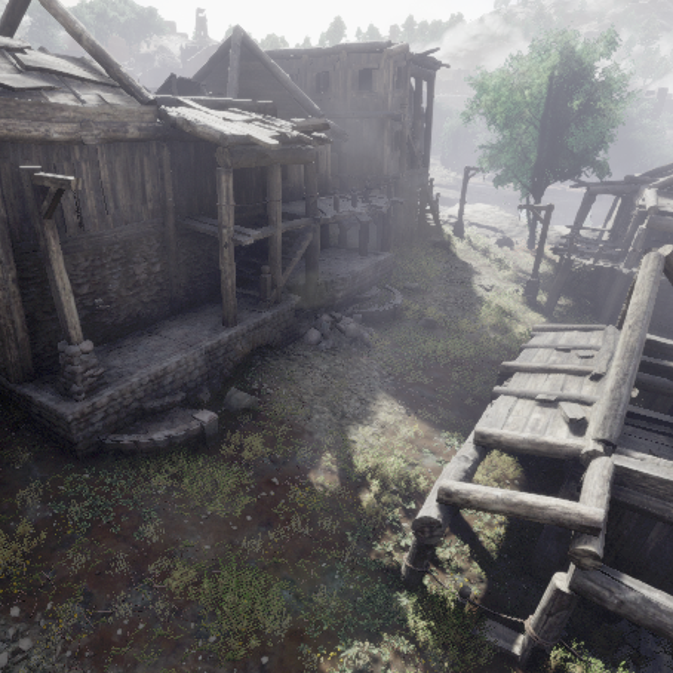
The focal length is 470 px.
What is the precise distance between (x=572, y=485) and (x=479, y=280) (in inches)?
723

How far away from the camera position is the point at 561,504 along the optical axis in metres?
7.46

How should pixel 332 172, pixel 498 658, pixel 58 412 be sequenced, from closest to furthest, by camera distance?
pixel 498 658, pixel 58 412, pixel 332 172

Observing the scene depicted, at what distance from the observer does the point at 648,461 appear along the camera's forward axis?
8821 millimetres

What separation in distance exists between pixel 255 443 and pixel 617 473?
7650mm

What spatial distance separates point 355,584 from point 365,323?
1138 cm

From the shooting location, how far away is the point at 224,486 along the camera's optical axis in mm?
10077

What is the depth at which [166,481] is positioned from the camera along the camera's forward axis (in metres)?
10.2

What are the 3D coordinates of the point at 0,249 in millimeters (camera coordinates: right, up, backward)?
(-7114, 1817, -9812)

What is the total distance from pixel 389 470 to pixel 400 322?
355 inches

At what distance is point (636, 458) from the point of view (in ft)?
29.2

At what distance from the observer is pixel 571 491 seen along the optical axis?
9180mm

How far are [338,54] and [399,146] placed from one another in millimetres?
5338

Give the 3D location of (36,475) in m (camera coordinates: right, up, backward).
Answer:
(-6.34, -2.93, -9.56)

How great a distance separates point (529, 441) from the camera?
9763mm

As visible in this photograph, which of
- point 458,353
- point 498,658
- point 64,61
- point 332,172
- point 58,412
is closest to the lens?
point 498,658

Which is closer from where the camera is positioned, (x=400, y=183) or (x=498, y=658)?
(x=498, y=658)

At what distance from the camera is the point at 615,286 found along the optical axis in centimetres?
2217

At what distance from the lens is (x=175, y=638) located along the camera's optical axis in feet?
24.0

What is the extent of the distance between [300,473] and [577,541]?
6072mm

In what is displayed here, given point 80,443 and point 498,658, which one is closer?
point 498,658

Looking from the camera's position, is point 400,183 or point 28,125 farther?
point 400,183

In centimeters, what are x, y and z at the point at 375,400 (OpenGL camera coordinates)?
(119, -203, -1464)
